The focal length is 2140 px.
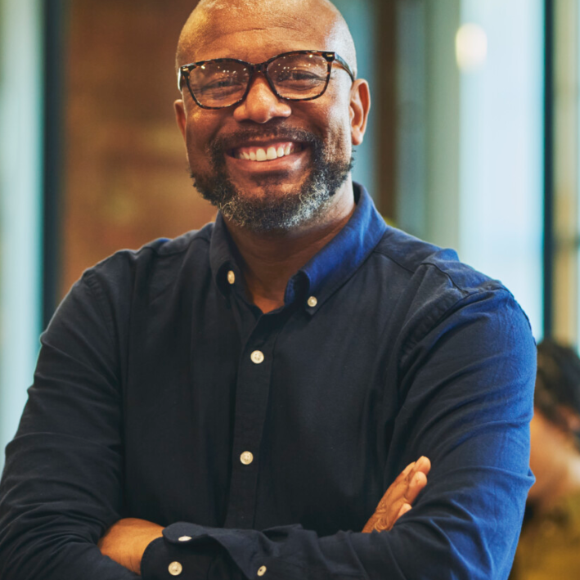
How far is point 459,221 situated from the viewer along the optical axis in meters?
8.86

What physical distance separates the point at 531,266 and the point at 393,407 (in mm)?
5896

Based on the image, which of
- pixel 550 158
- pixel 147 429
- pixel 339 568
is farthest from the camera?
pixel 550 158

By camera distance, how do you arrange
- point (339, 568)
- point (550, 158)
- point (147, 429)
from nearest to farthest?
point (339, 568) < point (147, 429) < point (550, 158)

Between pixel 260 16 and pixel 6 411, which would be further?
pixel 6 411

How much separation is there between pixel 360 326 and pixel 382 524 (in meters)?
0.32

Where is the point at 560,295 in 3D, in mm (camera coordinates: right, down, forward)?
(1001, 21, 7916)

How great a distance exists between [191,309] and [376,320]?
280mm

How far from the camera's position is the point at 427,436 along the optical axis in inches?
94.0

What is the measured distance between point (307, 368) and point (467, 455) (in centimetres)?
31

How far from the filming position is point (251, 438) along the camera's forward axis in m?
2.53

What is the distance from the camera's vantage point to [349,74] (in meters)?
2.68

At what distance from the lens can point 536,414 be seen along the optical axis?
172 inches

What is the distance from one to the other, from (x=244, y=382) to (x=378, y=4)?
669cm

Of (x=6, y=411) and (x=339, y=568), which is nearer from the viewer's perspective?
(x=339, y=568)

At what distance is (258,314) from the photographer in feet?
8.82

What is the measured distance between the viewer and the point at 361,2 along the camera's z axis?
910 cm

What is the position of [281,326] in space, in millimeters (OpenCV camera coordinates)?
(-11, 45, 2637)

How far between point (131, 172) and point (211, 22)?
6.17 m

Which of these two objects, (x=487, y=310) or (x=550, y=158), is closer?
(x=487, y=310)

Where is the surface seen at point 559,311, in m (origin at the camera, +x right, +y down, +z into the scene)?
(0.99, 0.08, 7.88)

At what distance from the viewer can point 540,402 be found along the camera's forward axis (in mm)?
4347

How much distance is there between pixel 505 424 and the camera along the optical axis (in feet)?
7.82
